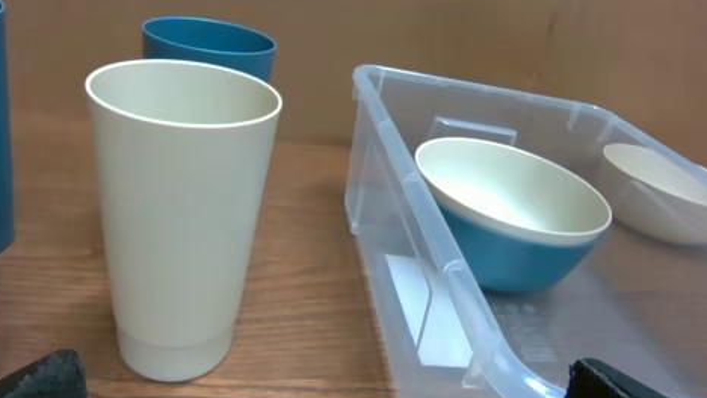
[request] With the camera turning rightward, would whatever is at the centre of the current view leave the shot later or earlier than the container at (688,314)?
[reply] earlier
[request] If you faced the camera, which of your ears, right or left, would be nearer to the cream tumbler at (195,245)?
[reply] right
